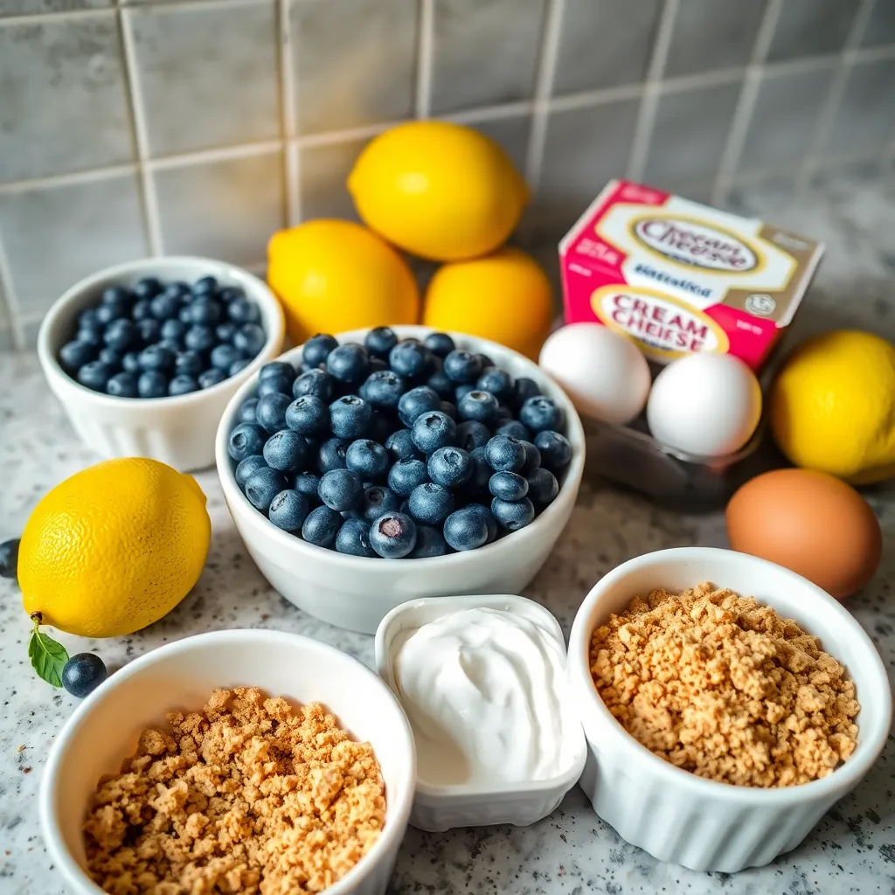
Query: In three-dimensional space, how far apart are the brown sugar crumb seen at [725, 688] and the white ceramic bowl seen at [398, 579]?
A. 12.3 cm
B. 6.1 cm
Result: A
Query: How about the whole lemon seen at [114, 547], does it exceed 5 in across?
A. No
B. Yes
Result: A
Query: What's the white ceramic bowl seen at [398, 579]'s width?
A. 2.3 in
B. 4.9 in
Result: B
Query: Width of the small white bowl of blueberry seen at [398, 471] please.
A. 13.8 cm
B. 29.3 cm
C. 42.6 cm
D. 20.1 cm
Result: A
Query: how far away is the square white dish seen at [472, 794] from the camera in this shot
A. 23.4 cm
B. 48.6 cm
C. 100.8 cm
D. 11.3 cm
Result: B
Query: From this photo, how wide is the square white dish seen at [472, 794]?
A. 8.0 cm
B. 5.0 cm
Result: A
